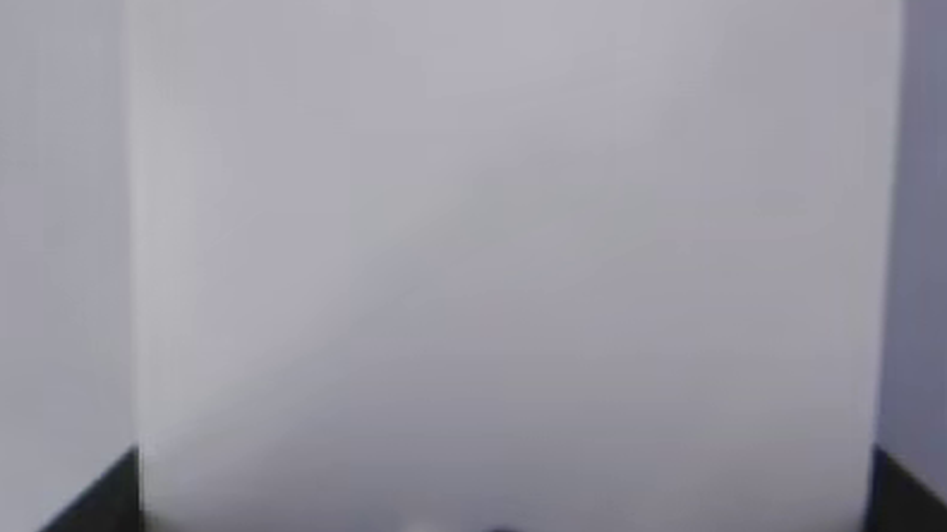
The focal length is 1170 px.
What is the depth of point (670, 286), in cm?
9.5
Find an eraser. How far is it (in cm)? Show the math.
Location: (504, 204)
Edges: (135, 346), (881, 346)
Apparent span = 881 − 135 = 746 px
True span ≈ 6.1 cm
Depth = focal length × true span ÷ apparent span = 1170 × 6.1 ÷ 746 = 9.6 cm
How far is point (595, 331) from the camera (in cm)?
9.5
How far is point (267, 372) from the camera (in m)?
0.10
